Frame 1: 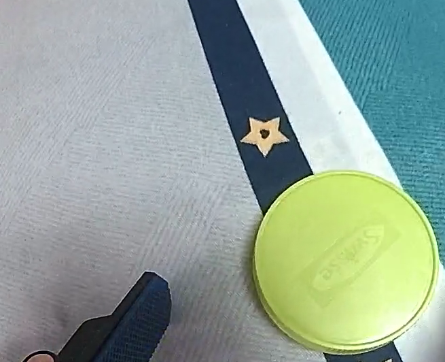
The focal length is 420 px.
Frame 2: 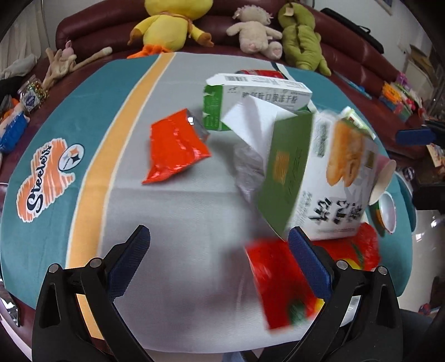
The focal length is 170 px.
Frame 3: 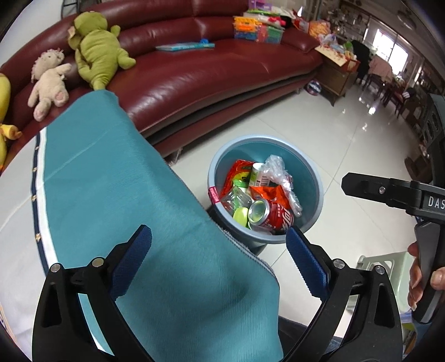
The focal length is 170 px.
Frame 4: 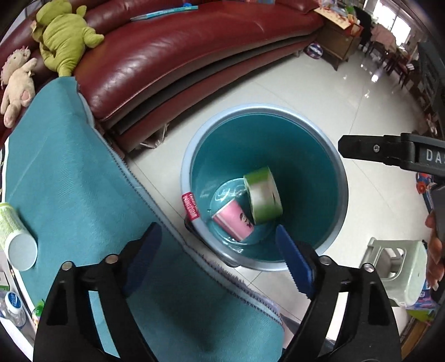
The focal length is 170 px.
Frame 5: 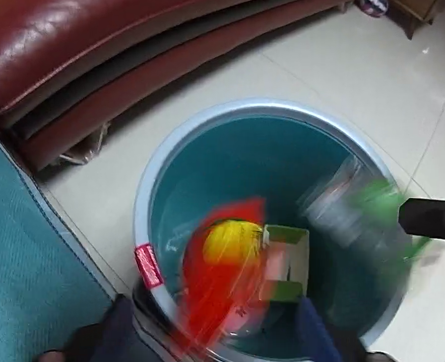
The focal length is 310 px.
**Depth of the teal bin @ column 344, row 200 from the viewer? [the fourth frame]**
around 190 mm

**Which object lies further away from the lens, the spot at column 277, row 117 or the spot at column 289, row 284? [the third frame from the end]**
the spot at column 277, row 117

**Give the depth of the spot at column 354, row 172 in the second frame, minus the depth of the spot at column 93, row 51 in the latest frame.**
-327 mm

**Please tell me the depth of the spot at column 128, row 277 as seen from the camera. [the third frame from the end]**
around 71 mm

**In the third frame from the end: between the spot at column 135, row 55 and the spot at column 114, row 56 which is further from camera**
the spot at column 135, row 55

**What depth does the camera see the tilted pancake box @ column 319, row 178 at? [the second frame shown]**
around 104 mm

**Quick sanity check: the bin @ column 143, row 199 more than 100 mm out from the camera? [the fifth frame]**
yes

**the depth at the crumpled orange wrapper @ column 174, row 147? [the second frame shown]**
around 165 mm

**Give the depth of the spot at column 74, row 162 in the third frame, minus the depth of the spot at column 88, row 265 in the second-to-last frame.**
166 mm

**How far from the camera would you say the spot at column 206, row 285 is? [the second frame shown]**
around 136 mm

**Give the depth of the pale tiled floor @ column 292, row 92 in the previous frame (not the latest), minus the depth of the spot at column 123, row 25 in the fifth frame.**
425 mm

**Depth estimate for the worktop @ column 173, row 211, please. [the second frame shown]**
around 170 mm

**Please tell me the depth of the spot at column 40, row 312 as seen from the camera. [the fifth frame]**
around 118 mm

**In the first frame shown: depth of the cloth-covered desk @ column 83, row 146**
around 149 mm

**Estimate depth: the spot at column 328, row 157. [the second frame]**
around 100 mm

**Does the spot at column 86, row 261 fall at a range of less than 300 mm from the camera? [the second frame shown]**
yes

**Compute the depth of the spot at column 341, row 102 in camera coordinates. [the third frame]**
around 1449 mm

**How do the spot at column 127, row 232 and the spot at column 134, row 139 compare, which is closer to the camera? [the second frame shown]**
the spot at column 127, row 232

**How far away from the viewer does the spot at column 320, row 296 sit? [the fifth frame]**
around 334 mm

